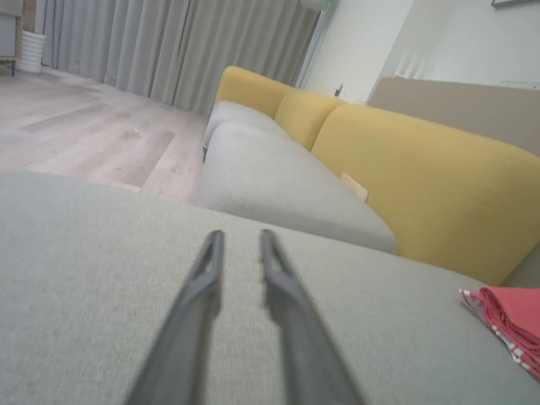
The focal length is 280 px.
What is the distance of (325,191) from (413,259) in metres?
0.322

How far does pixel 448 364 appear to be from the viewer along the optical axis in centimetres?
32.3

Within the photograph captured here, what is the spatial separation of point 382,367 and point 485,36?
1927 mm

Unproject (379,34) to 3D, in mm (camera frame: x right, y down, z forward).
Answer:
(761, -1180, 2022)

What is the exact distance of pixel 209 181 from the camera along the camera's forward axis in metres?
0.865

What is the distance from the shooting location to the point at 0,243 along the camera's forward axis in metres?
0.239

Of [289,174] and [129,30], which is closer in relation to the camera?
[289,174]

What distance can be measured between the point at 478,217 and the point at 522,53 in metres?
1.110

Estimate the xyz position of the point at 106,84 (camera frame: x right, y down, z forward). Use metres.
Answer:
(-2.038, -1.483, 3.260)

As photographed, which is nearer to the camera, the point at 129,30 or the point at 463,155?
the point at 463,155

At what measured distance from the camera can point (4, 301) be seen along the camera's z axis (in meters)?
0.191

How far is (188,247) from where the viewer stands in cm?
33.9

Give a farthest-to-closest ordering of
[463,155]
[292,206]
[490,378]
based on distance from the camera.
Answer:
1. [463,155]
2. [292,206]
3. [490,378]

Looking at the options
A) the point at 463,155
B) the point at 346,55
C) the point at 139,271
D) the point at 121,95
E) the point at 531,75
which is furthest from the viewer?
the point at 121,95

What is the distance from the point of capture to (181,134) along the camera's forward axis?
234.5cm

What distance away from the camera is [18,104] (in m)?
1.602

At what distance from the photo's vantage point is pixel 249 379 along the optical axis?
217 millimetres

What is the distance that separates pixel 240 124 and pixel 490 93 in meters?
1.110

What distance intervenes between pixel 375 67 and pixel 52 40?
11.674 feet

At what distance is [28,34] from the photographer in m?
2.266

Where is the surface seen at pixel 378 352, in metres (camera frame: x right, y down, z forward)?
(0.116, 0.162, 0.297)

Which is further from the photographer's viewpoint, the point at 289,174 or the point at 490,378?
the point at 289,174

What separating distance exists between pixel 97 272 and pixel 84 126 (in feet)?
6.066
